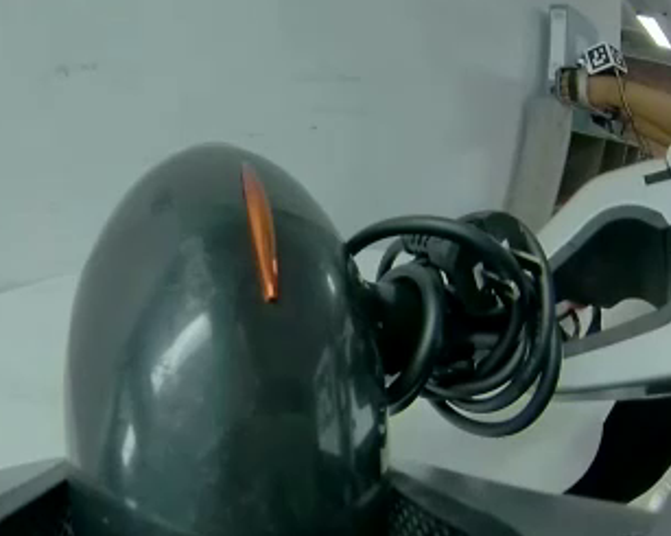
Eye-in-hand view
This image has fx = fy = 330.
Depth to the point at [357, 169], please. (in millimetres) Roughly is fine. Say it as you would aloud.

six hundred seventy-five millimetres

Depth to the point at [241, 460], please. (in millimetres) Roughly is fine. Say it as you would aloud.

sixty-seven millimetres

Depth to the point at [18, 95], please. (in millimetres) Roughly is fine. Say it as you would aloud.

two hundred ninety-four millimetres

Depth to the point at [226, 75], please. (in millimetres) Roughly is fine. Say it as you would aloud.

four hundred sixty-five millimetres

